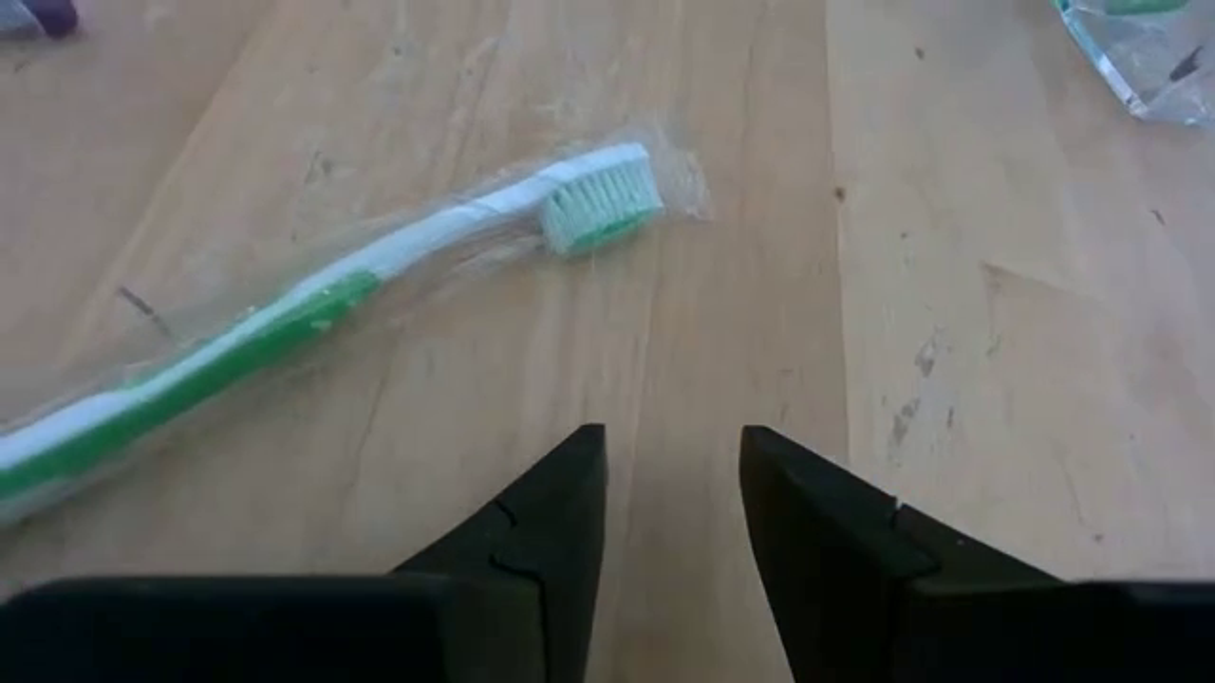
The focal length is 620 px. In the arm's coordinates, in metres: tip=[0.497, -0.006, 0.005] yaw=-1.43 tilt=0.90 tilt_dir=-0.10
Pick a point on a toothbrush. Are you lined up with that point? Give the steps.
Toothbrush: pixel (593, 200)
Spot straight below the gripper: (657, 461)
Gap right in the picture ≈ -0.016 m
Gap up in the picture ≈ 0.050 m
Picture right, in the arm's axes = (cos(yaw), sin(yaw)) = (cos(-1.43), sin(-1.43)) = (0.140, -0.990)
Picture up, in the arm's axes = (-sin(yaw), cos(yaw)) = (0.990, 0.140)
Move = gap right × picture right + gap up × picture up = -0.016 × (0.140, -0.990) + 0.050 × (0.990, 0.140) = (0.047, 0.023) m
New position = tip + move = (0.497, -0.006) + (0.047, 0.023) = (0.544, 0.017) m
Distance to move = √(0.047² + 0.023²) = 0.052 m
Lined up (within 0.02 m)? 0.052 ≥ 0.02, so no
